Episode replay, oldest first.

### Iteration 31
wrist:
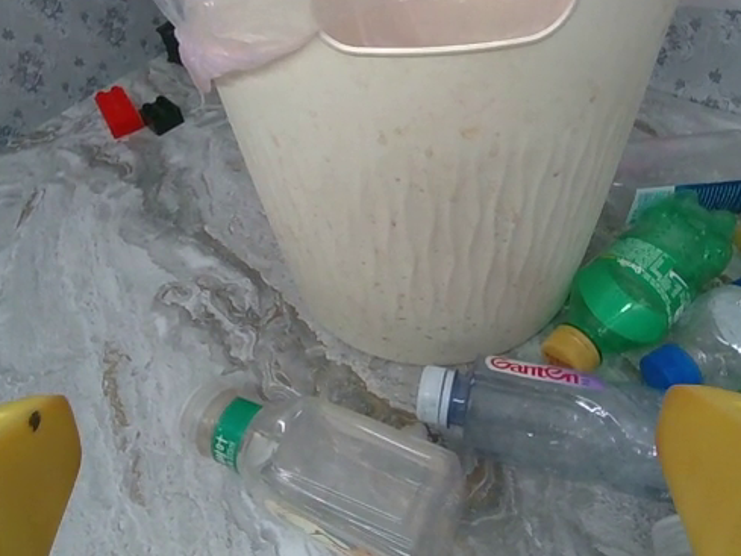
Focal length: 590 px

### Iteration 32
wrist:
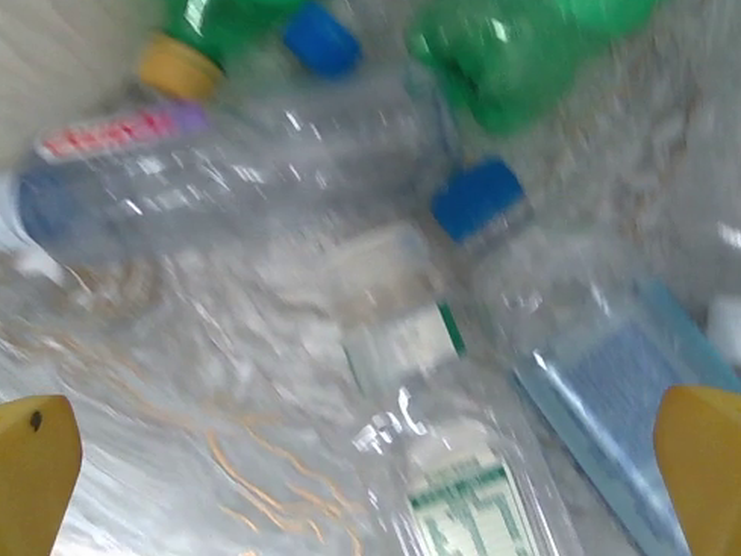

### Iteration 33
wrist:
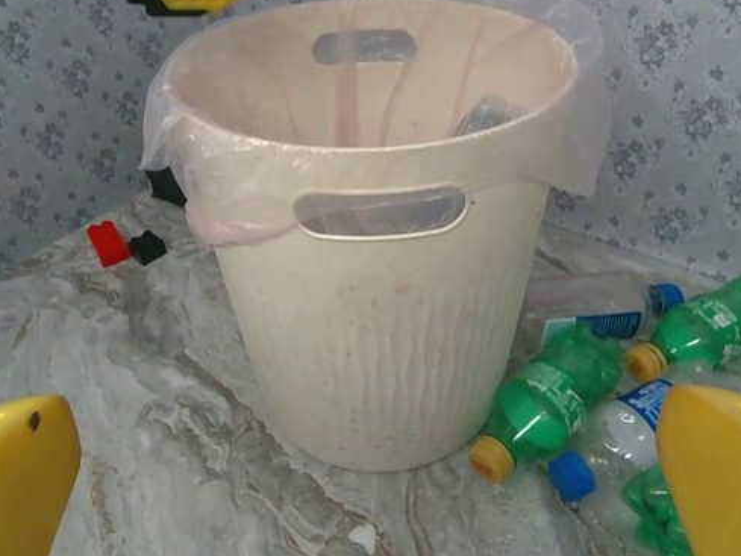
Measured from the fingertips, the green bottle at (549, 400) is 391 mm away.
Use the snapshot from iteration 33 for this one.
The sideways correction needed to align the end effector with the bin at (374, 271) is 7 mm to the right.
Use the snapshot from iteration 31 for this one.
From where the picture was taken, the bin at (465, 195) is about 266 mm away.
